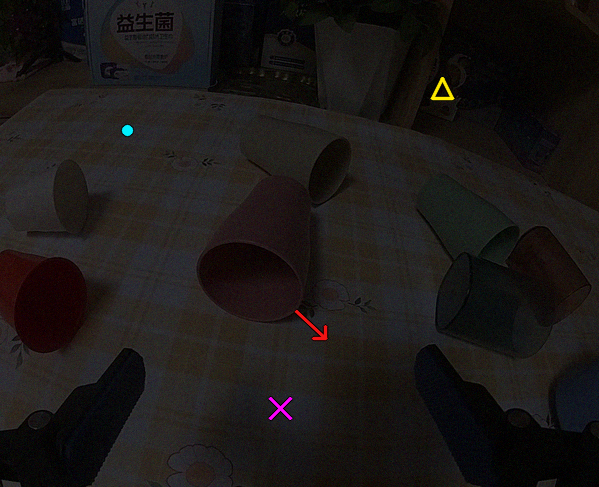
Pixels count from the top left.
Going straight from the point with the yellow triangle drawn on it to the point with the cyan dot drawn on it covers 642 mm.
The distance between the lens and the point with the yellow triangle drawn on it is 651 mm.
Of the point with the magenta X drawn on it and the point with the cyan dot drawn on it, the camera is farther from the point with the cyan dot drawn on it.
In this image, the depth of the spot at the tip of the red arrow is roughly 237 mm.
